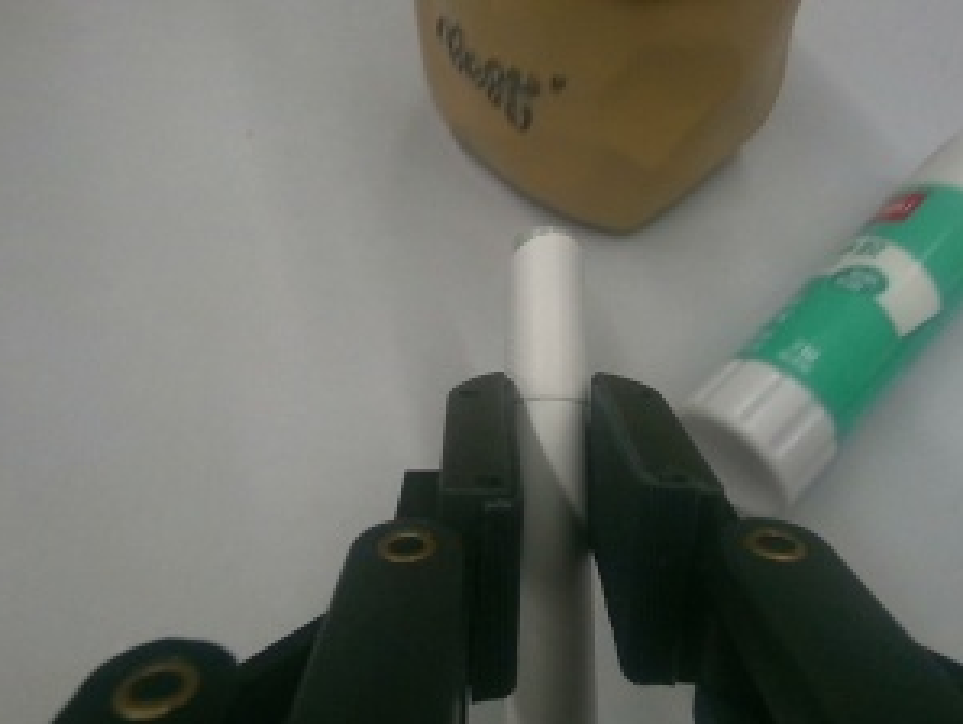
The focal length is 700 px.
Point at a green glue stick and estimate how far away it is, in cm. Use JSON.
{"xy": [777, 408], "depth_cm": 11.5}
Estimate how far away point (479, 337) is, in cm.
15.2
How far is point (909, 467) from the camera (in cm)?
13.3
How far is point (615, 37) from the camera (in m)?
0.119
